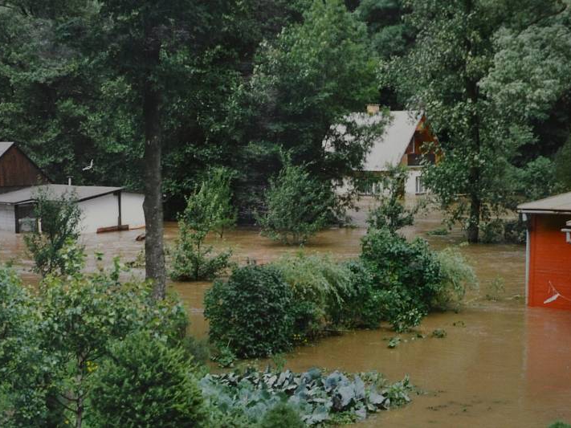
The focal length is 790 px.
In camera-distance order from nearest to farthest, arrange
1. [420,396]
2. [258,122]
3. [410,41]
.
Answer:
[420,396] < [258,122] < [410,41]

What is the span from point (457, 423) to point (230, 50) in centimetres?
3293

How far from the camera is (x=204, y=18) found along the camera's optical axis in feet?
60.0

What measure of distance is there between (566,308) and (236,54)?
2628 cm

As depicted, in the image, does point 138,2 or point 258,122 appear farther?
point 258,122

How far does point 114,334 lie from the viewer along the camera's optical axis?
7993 mm

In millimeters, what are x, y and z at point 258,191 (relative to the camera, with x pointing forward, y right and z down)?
(41282, -1434, -1182)

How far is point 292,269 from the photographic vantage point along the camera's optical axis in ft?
54.0

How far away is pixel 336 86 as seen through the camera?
4046cm

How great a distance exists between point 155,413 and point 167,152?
115ft

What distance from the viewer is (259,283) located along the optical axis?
49.6ft

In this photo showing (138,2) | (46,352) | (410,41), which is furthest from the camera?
(410,41)

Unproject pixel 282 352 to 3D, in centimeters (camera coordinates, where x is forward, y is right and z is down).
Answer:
(1535, -6, 272)

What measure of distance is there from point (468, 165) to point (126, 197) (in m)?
19.7

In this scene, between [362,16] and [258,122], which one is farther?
[362,16]

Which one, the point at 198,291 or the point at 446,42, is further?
the point at 446,42

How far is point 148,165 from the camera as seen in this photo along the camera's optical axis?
19.0 meters

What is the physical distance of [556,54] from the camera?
2766 cm

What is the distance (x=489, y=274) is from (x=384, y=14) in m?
42.6

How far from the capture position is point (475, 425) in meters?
11.3

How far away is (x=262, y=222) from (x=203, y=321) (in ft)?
54.2

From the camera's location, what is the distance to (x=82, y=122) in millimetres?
46755

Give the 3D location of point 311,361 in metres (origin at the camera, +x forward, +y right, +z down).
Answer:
(15.24, 0.50, 2.87)
